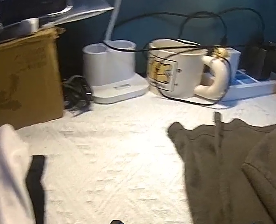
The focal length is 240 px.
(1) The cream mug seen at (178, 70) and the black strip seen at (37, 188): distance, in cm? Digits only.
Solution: 25.9
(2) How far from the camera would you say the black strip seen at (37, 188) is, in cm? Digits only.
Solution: 21.5
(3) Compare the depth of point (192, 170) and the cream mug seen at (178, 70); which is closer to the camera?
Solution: point (192, 170)
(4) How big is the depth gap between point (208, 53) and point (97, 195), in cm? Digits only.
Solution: 14.9
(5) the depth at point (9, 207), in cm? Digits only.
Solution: 18.0
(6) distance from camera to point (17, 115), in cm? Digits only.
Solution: 29.2
